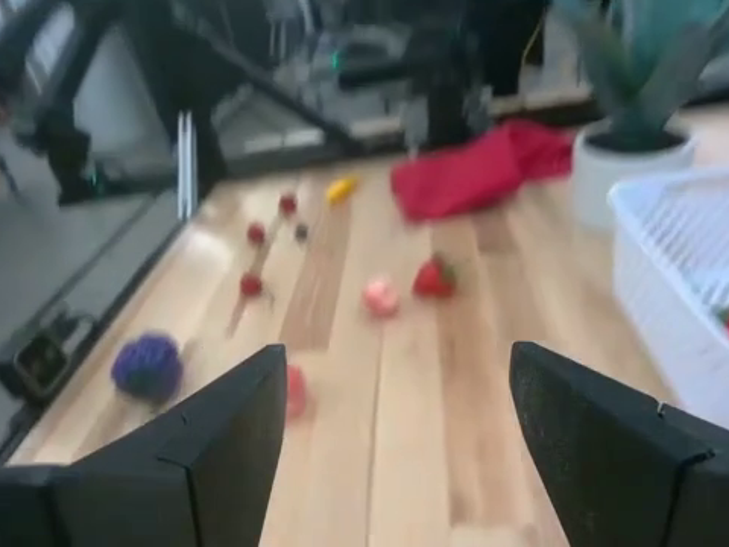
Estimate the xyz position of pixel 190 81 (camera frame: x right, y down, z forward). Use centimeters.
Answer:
(-24.6, -27.1, 68.8)

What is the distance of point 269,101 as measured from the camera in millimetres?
700

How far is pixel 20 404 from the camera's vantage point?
0.382 m

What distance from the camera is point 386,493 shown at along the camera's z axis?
11.19 inches

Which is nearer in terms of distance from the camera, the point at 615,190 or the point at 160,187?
the point at 615,190

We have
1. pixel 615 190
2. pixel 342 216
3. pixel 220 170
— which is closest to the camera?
pixel 615 190

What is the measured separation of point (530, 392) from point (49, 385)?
42.5 centimetres

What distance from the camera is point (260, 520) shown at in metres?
0.087

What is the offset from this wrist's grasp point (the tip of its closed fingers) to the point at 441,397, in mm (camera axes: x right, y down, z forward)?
(44, 65, 226)

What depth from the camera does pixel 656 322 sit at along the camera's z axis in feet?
0.999

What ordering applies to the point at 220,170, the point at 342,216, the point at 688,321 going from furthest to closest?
the point at 220,170
the point at 342,216
the point at 688,321

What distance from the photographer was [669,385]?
1.006ft

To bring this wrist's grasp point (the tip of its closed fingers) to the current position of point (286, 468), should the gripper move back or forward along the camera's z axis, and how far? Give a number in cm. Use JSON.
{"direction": "forward", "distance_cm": 20.0}

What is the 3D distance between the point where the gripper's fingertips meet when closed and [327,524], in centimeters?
20.8

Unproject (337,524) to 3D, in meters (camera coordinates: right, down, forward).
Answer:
(-0.015, 0.141, 0.274)

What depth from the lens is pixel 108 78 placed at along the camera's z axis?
368.9 cm

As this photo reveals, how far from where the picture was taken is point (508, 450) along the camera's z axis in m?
0.294

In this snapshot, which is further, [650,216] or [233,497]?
[650,216]

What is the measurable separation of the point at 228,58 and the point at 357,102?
1.431 ft

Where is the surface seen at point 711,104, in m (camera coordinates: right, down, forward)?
(0.463, -0.226, 0.664)

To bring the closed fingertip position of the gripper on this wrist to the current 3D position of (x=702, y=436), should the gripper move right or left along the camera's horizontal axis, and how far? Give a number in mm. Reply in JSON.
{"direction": "right", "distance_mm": 36}

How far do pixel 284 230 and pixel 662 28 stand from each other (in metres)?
0.416

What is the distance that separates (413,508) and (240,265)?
340mm

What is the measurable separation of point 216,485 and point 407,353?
318 millimetres

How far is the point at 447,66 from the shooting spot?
648 millimetres

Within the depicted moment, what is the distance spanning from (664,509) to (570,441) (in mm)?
21

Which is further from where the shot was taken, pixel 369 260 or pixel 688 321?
pixel 369 260
